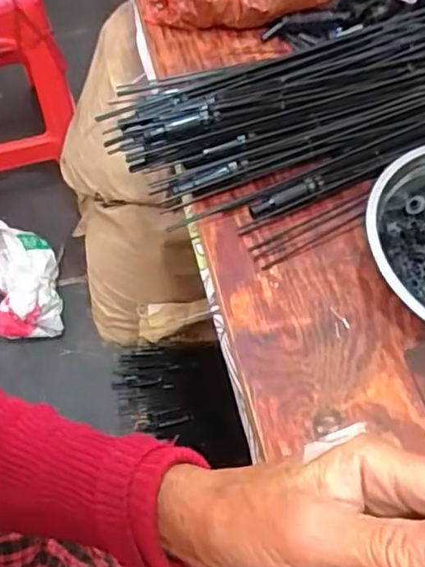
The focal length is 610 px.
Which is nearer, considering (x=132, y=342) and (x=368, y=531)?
(x=368, y=531)

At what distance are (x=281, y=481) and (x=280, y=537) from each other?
0.02m

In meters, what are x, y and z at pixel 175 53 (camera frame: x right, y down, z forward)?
(-0.049, -0.282, 0.754)

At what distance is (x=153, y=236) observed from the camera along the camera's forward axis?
107.4cm

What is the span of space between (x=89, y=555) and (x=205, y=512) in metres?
0.30

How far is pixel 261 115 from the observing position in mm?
638

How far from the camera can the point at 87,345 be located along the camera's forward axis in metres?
1.38

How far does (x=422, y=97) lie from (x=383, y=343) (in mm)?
280

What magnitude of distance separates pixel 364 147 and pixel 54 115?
3.423 feet

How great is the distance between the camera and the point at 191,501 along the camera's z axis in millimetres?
265

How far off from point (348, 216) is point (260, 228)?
0.09 metres

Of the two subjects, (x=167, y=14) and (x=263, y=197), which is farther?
(x=167, y=14)

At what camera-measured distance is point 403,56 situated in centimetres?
68.2

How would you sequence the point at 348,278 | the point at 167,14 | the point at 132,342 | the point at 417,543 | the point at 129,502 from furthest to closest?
the point at 132,342 > the point at 167,14 > the point at 348,278 > the point at 129,502 > the point at 417,543

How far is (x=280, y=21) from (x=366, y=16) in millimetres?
100

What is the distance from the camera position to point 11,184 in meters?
1.60

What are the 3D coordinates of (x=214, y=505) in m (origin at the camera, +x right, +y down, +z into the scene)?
(0.000, 0.094, 0.256)

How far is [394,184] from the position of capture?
0.59 metres

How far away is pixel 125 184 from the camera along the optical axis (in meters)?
1.09

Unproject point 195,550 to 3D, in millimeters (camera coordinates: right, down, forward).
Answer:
(-8, 117, 264)

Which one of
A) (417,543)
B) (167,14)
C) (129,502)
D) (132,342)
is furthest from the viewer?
(132,342)

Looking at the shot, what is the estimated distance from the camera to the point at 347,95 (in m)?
0.66

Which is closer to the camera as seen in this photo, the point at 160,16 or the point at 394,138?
the point at 394,138
